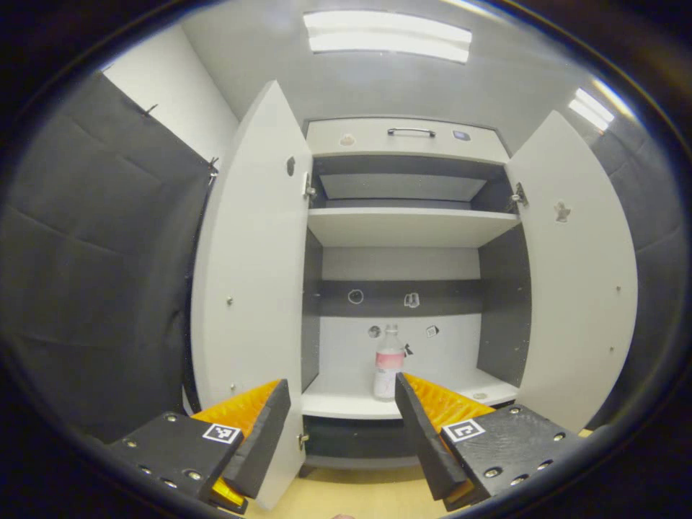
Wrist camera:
How far is the bottle from me, looking through this camera (metres)?
Answer:
0.441
Order the surface at x=440, y=237 and the surface at x=502, y=227 by distance to the camera: which is closest?
Answer:
surface at x=502, y=227
Which is further into the scene, the surface at x=247, y=133 or the surface at x=439, y=193?
Answer:
surface at x=439, y=193
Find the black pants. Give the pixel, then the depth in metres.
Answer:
Not in frame.
